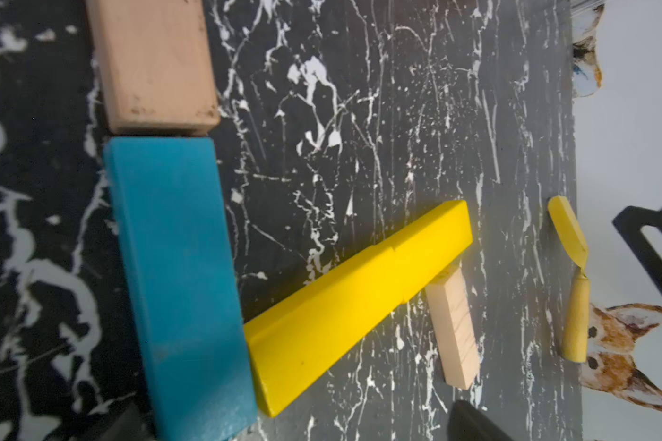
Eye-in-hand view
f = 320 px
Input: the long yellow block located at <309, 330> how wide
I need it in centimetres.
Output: 3.3 centimeters.
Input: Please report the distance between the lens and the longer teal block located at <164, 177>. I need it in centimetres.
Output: 8.9 centimeters.
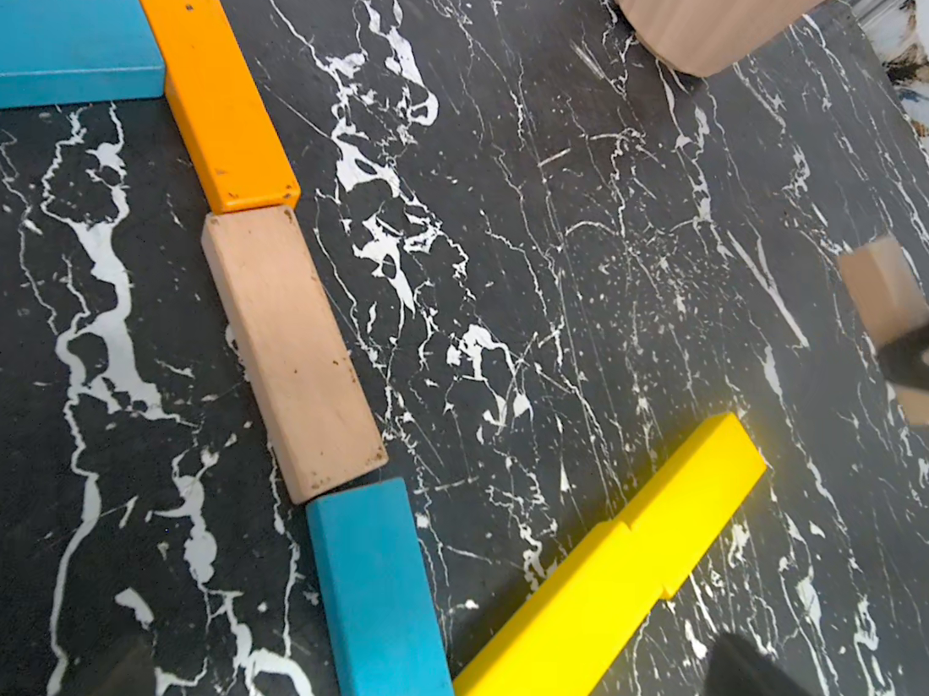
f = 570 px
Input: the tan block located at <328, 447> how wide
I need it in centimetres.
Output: 3.1 centimeters.
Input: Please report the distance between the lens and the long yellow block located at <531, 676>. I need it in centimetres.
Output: 17.7 centimeters.
